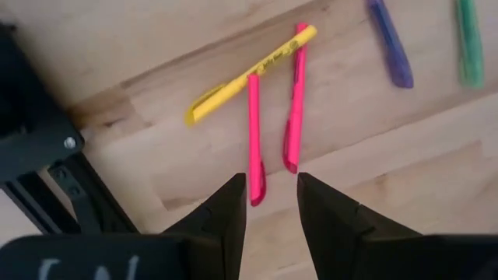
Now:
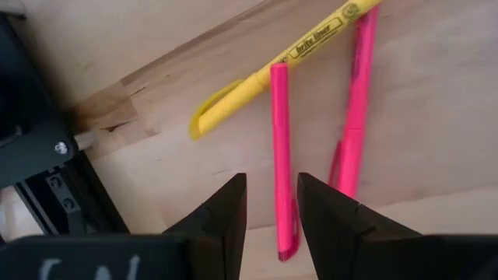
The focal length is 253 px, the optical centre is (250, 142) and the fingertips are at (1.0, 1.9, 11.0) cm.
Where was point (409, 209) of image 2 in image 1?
[329, 158]
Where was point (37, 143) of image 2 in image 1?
[43, 140]
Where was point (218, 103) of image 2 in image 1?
[208, 99]
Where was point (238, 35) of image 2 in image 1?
[220, 53]
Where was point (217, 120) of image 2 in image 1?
[208, 112]
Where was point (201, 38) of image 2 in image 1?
[192, 53]
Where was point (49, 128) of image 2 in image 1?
[55, 126]
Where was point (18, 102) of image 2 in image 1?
[21, 104]
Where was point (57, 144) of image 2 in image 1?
[66, 139]
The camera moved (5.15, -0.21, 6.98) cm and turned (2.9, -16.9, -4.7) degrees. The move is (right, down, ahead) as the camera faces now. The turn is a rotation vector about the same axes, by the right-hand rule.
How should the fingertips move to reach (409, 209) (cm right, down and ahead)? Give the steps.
Match in image 1: (329, 158)
Lens distortion: small
With the camera's turn undone = (329, 158) rotated by (-2.9, 16.9, 4.7) degrees = (420, 185)
Disparity in y = 185 - 209 = -24 px
Pixels from centre = 185 - 142 = 43 px
Depth = (focal length * move down - pixels from centre * move ahead) / disparity = (253 * (-0.21) - 43 * 6.98) / (-24) = (-53.13 - 300.14) / (-24) = -353.27 / (-24) = 14.7 cm
Right of the camera = (x - centre x) * depth / focal length = (409 - 250) * 14.7 / 253 = 9.2 cm
Down from the camera = (y - centre y) * depth / focal length = (209 - 142) * 14.7 / 253 = 3.9 cm
From the fingertips = (right, down, depth) - fingertips = (9.2, 3.9, 14.7) - (1.0, 1.9, 11.0) = (8.2, 2.0, 3.7) cm
Between the fingers? no
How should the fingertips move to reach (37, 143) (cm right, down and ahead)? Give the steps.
Match in image 1: (43, 140)
Lens distortion: small
With the camera's turn undone = (43, 140) rotated by (-2.9, 16.9, 4.7) degrees = (146, 141)
Disparity in x = 146 - 37 = 109 px
Pixels from centre = 146 - 250 = -104 px
Depth = (focal length * move right - pixels from centre * move ahead) / disparity = (253 * 5.15 - (-104) * 6.98) / 109 = (1302.95 - (-725.92)) / 109 = 2028.87 / 109 = 18.6 cm
Right of the camera ~ -15.9 cm
Down from the camera ~ 0.1 cm
From the fingertips = (right, down, depth) - fingertips = (-15.9, 0.1, 18.6) - (1.0, 1.9, 11.0) = (-16.9, -1.8, 7.6) cm
Between the fingers? no
